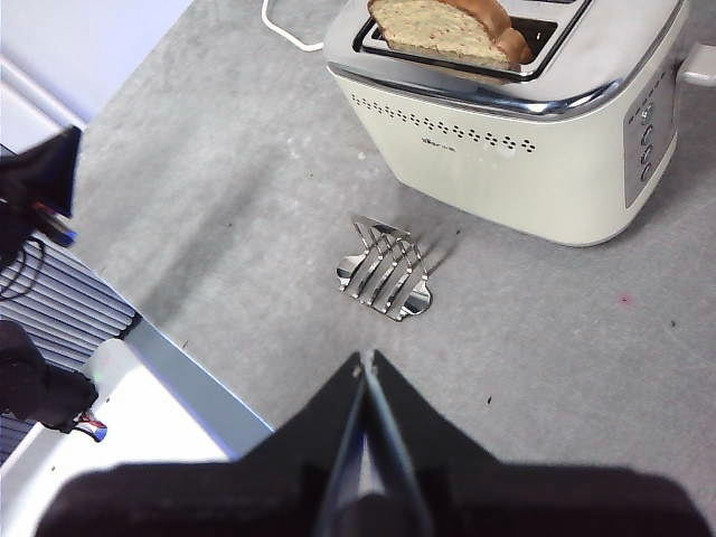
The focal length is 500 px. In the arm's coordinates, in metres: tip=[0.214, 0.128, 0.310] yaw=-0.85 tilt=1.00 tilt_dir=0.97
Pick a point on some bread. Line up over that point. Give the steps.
Bread: pixel (441, 30)
Where the gripper would land: (516, 529)
Gap right in the image ≈ 0.018 m, after correcting for the viewing angle (in raw pixels, the point is left of the landing spot)
Gap up in the image ≈ 0.264 m
Image right, in the arm's axes = (cos(yaw), sin(yaw)) = (cos(-0.85), sin(-0.85)) = (0.660, -0.751)
Image up, in the arm's axes = (-sin(yaw), cos(yaw)) = (0.751, 0.660)
Move = gap right · image right + gap up · image up = 0.018 · (0.660, -0.751) + 0.264 · (0.751, 0.660) = (0.210, 0.161) m
New position = tip + move = (0.214, 0.128) + (0.210, 0.161) = (0.424, 0.289) m
Length of the move = √(0.210² + 0.161²) = 0.265 m
Already lined up (within 0.02 m)? 0.265 ≥ 0.02, so no
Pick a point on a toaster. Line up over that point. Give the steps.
Toaster: pixel (526, 122)
Where the gripper would land: (516, 529)
Gap right in the image ≈ 0.057 m
Gap up in the image ≈ 0.200 m
Image right, in the arm's axes = (cos(yaw), sin(yaw)) = (cos(-0.85), sin(-0.85)) = (0.660, -0.751)
Image up, in the arm's axes = (-sin(yaw), cos(yaw)) = (0.751, 0.660)
Move = gap right · image right + gap up · image up = 0.057 · (0.660, -0.751) + 0.200 · (0.751, 0.660) = (0.188, 0.089) m
New position = tip + move = (0.214, 0.128) + (0.188, 0.089) = (0.402, 0.217) m
Length of the move = √(0.188² + 0.089²) = 0.208 m
Already lined up (within 0.02 m)? 0.208 ≥ 0.02, so no
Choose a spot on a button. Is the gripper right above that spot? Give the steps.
Button: pixel (647, 134)
Where the gripper would land: (516, 529)
Gap right in the image ≈ 0.134 m
Gap up in the image ≈ 0.219 m
Image right, in the arm's axes = (cos(yaw), sin(yaw)) = (cos(-0.85), sin(-0.85)) = (0.660, -0.751)
Image up, in the arm's axes = (-sin(yaw), cos(yaw)) = (0.751, 0.660)
Move = gap right · image right + gap up · image up = 0.134 · (0.660, -0.751) + 0.219 · (0.751, 0.660) = (0.253, 0.044) m
New position = tip + move = (0.214, 0.128) + (0.253, 0.044) = (0.467, 0.172) m
Length of the move = √(0.253² + 0.044²) = 0.257 m
Lined up (within 0.02 m)? 0.257 ≥ 0.02, so no
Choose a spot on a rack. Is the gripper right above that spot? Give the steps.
Rack: pixel (384, 270)
Where the gripper would land: (516, 529)
Gap right in the image ≈ -0.093 m
Gap up in the image ≈ 0.235 m
Image right, in the arm's axes = (cos(yaw), sin(yaw)) = (cos(-0.85), sin(-0.85)) = (0.660, -0.751)
Image up, in the arm's axes = (-sin(yaw), cos(yaw)) = (0.751, 0.660)
Move = gap right · image right + gap up · image up = -0.093 · (0.660, -0.751) + 0.235 · (0.751, 0.660) = (0.115, 0.225) m
New position = tip + move = (0.214, 0.128) + (0.115, 0.225) = (0.329, 0.353) m
Length of the move = √(0.115² + 0.225²) = 0.253 m
Lined up (within 0.02 m)? 0.253 ≥ 0.02, so no
